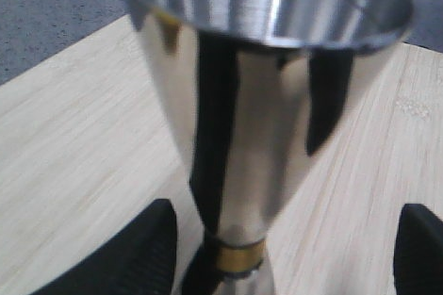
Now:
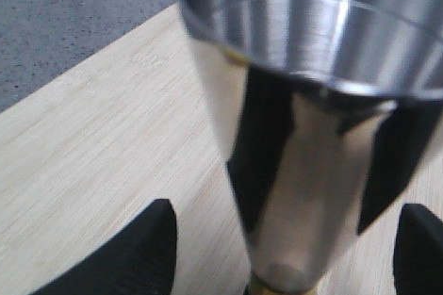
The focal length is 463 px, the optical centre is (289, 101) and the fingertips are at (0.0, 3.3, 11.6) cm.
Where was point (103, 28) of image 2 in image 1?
[93, 16]
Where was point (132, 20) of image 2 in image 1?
[122, 9]
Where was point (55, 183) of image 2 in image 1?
[38, 158]
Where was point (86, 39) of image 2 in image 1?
[76, 26]
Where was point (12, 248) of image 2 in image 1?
out of view
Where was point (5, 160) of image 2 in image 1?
out of view
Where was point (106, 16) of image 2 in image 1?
[98, 5]
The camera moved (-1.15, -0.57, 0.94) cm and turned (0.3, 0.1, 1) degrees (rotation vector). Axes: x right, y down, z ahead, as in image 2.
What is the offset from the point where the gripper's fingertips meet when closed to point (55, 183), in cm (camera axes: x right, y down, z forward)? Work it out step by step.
Same point in image 1: (38, 158)
Lens distortion: small
With the camera's turn undone = (38, 158) rotated by (-0.3, -0.1, -1) degrees = (38, 165)
Parallax in y = 165 - 183 = -18 px
Pixels from centre = 165 - 101 = 64 px
Depth = (focal length × move down - pixels from centre × move ahead) / parallax = (463 × (-0.57) - 64 × 0.94) / (-18) = (-263.91 - 60.16) / (-18) = -324.07 / (-18) = 18.0 cm
Right of the camera = (x - centre x) × depth / focal length = (55 - 289) × 18.0 / 463 = -9.1 cm
Down from the camera = (y - centre y) × depth / focal length = (183 - 101) × 18.0 / 463 = 3.2 cm
From the fingertips = (right, down, depth) - fingertips = (-9.1, 3.2, 18.0) - (0.0, 3.3, 11.6) = (-9.1, -0.1, 6.4) cm
Would closing now pinch that exact spot? no
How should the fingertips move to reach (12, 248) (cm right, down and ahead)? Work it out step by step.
Same point in image 1: out of view, so can't triangulate
Estimated depth ≈ 14.6 cm
Right of the camera = (x - centre x) × depth / focal length = (12 - 289) × 14.6 / 463 = -8.7 cm
Down from the camera = (y - centre y) × depth / focal length = (248 - 101) × 14.6 / 463 = 4.6 cm
From the fingertips = (right, down, depth) - fingertips = (-8.7, 4.6, 14.6) - (0.0, 3.3, 11.6) = (-8.7, 1.3, 3.0) cm
Would closing now pinch that exact spot? no
